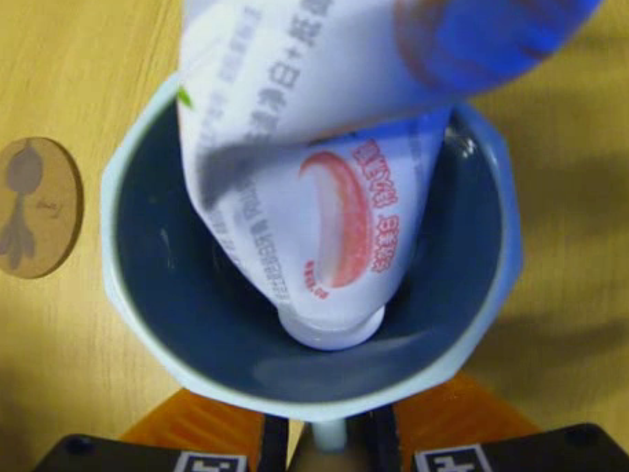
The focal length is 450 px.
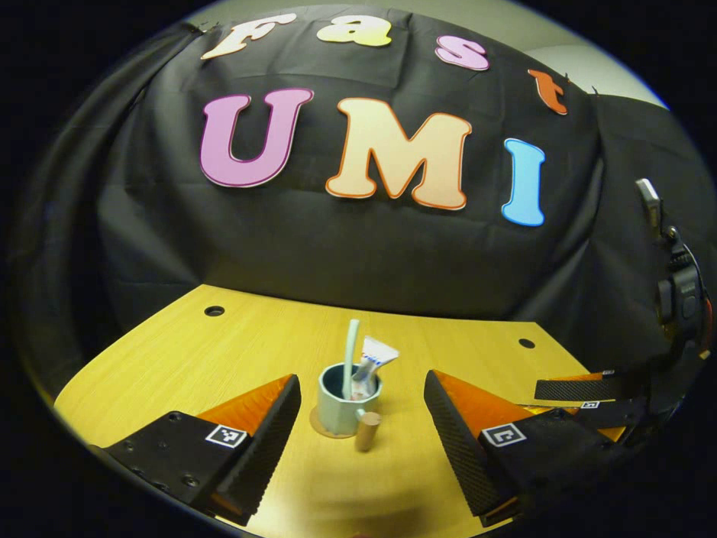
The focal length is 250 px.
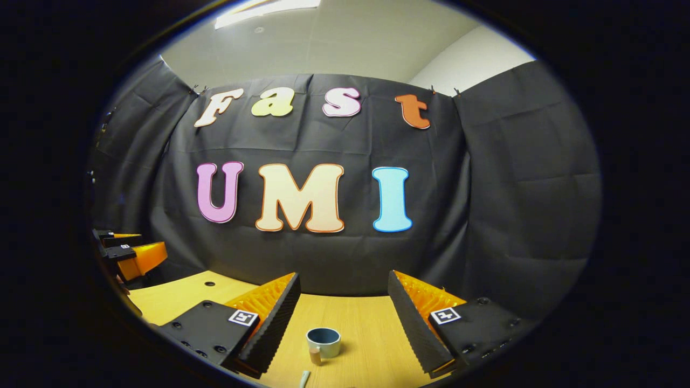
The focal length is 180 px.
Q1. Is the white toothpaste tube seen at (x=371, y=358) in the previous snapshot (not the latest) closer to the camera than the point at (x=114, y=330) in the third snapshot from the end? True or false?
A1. false

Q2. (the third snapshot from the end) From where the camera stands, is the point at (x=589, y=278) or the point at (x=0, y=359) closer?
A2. the point at (x=589, y=278)

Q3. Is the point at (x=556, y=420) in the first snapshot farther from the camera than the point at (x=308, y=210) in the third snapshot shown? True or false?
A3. false

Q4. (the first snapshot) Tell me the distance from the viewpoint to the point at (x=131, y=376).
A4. 0.19 m

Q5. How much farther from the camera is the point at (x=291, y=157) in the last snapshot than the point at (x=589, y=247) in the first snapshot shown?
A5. 0.56 m

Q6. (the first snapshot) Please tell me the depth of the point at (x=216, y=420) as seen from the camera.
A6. 0.10 m

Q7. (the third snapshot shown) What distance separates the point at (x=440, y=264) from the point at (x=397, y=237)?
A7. 0.29 m

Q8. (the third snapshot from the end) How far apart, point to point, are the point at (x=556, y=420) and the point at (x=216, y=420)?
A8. 0.14 m

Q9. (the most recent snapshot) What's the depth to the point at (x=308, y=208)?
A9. 0.70 m

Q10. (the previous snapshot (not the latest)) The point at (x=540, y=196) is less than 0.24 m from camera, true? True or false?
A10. false

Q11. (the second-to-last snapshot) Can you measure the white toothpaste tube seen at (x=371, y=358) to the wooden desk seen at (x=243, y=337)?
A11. 0.33 m

